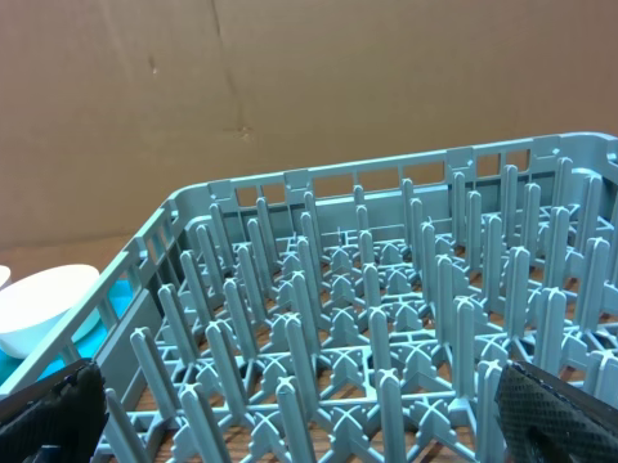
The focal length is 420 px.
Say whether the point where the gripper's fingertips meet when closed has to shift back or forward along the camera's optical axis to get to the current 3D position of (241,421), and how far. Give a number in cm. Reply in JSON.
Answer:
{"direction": "forward", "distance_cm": 20.8}

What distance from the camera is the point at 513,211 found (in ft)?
1.527

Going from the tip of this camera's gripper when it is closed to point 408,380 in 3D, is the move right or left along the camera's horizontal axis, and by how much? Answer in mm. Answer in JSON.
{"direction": "right", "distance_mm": 75}

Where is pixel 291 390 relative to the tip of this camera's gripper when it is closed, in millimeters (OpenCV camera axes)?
(-7, 48, 120)

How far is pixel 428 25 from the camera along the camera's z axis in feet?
1.677

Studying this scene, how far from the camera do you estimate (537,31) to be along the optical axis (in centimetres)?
50.9

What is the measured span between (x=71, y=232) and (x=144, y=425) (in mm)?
478

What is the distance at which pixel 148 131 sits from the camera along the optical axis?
59.6 cm

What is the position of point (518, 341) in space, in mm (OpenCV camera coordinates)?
(160, 84, 320)

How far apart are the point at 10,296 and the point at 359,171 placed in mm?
402

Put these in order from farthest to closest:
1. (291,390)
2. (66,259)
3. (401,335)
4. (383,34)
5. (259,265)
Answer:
(66,259)
(383,34)
(259,265)
(401,335)
(291,390)

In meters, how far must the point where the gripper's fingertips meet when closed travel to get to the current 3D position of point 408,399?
0.225

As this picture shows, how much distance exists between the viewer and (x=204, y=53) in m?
0.543

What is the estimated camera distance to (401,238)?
0.490 m

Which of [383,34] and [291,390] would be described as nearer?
[291,390]

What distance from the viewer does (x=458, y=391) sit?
0.282 m

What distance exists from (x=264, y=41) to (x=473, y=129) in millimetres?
297

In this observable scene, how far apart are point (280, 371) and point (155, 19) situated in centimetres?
47.0

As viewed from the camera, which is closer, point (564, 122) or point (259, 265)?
point (259, 265)

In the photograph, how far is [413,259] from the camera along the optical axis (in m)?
0.433

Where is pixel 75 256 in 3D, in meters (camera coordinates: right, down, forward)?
(-0.361, 0.039, 0.636)

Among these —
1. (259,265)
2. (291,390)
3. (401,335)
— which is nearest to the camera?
(291,390)

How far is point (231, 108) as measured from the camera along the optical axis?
22.49 inches

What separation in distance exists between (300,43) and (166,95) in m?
0.197

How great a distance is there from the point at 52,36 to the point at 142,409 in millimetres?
506

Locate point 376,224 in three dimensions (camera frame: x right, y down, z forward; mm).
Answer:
(79, -8, 493)

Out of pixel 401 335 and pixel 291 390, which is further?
pixel 401 335
